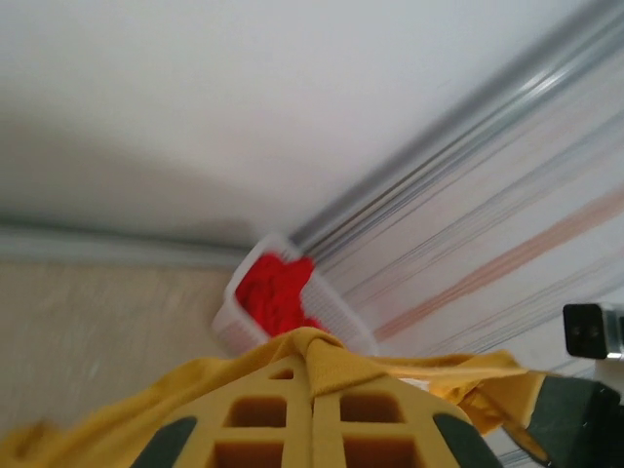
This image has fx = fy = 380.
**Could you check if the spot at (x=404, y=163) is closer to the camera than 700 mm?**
no

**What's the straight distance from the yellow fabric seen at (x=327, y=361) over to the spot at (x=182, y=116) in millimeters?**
approximately 512 mm

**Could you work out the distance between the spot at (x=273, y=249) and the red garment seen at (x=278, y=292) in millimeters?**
approximately 92 mm

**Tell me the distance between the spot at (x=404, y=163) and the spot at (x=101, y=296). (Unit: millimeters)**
approximately 646 mm

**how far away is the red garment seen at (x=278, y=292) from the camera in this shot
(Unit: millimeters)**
approximately 741 mm

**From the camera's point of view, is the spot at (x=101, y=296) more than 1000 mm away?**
no

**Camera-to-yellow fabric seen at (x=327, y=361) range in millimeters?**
approximately 82 mm

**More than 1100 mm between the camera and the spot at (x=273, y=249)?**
no

